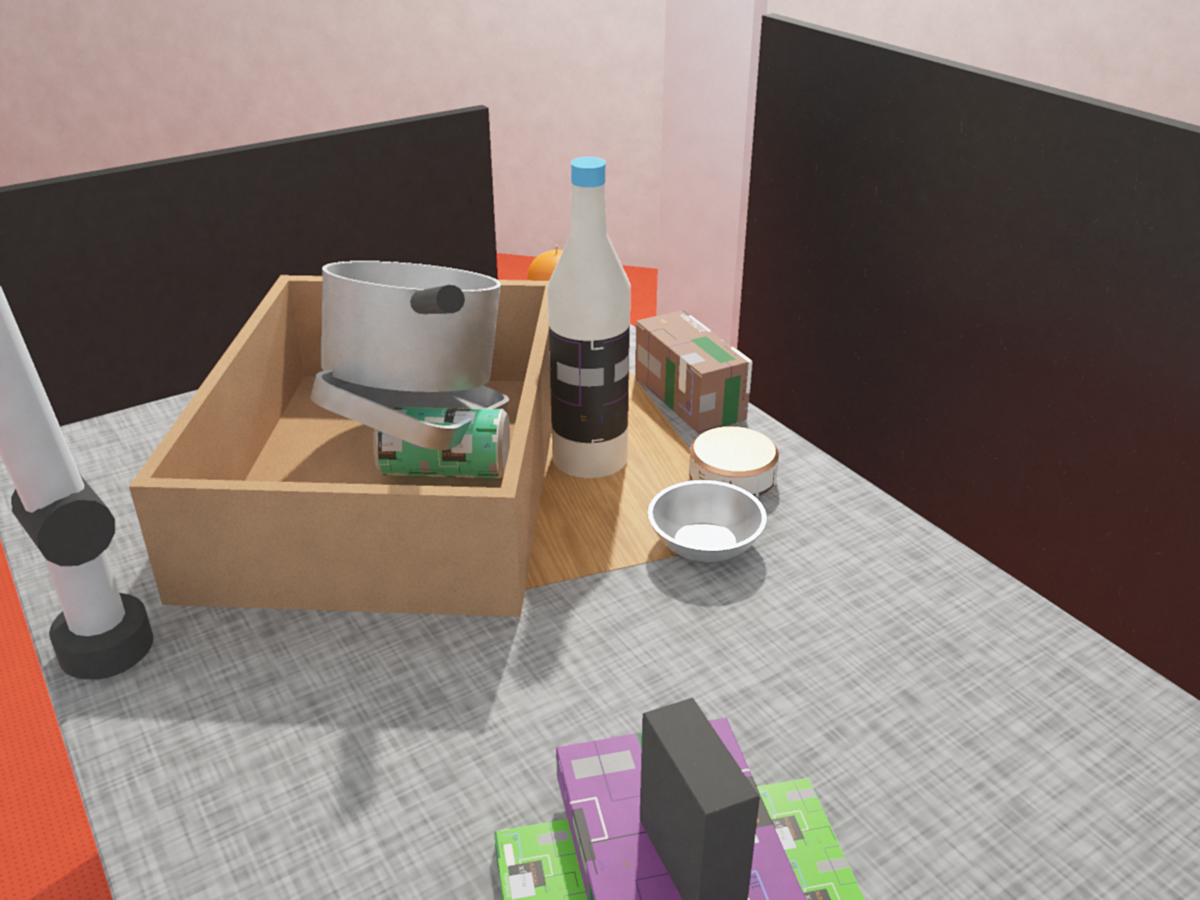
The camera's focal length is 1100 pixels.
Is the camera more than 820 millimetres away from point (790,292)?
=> yes
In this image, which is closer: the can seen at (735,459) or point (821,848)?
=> It's point (821,848).
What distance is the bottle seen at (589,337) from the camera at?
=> 991 millimetres, roughly.
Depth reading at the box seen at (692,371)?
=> The box seen at (692,371) sits about 1119 millimetres away.
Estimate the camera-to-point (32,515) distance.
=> About 771 millimetres from the camera.
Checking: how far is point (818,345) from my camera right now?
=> 1524 millimetres from the camera.
